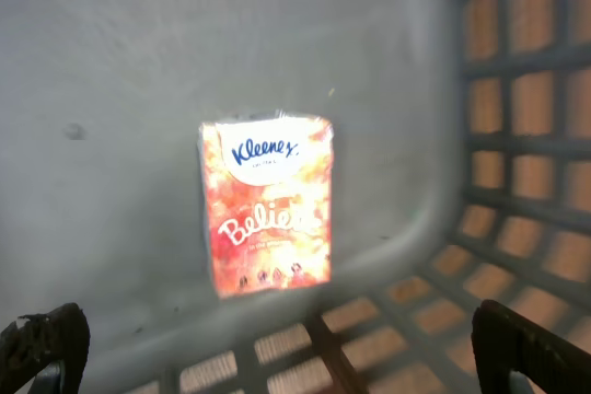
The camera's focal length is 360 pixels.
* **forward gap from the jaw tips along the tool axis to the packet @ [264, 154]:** 7 cm
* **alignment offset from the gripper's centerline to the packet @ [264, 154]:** 1 cm to the left, 2 cm up
